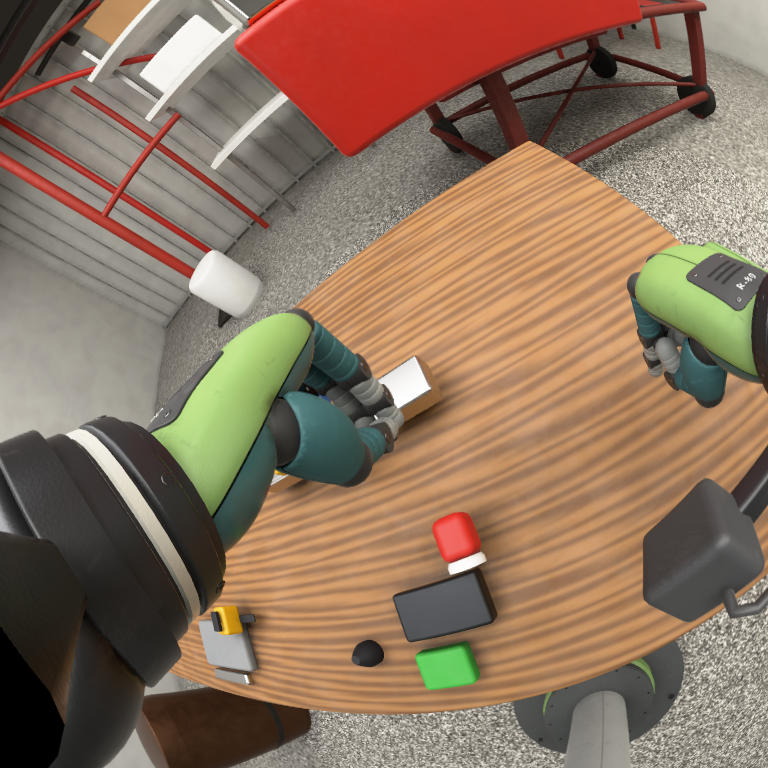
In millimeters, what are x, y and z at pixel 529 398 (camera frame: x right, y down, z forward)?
(152, 15, 319)

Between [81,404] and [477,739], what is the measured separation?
3.75 m

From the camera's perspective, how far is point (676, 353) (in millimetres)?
151

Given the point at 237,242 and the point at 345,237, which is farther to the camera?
the point at 237,242

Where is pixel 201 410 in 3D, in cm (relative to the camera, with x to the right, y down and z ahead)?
(-4.9, 0.7, 7.8)

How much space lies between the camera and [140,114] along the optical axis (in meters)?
1.61

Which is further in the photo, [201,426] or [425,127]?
[425,127]

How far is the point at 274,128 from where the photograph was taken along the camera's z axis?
2.28 m

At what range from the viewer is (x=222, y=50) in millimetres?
1205

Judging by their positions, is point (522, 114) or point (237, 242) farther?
point (237, 242)

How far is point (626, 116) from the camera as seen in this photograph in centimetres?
104.1

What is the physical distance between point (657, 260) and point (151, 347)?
440.1 cm

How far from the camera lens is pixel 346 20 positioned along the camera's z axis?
411 mm

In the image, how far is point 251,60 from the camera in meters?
0.45

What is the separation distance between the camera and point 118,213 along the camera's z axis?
7.433ft

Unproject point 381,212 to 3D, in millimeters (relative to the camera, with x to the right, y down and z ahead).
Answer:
(-15, -1044, 1807)

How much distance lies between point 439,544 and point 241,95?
3393mm

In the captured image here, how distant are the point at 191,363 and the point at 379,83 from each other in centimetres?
280.7

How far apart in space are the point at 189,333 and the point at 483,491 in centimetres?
349.6

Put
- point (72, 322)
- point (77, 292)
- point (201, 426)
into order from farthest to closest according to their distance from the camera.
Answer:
point (77, 292) > point (72, 322) > point (201, 426)

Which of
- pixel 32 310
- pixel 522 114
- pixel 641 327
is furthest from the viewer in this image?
pixel 32 310

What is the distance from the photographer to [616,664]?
16.9 cm

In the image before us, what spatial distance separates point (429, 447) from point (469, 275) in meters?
0.23
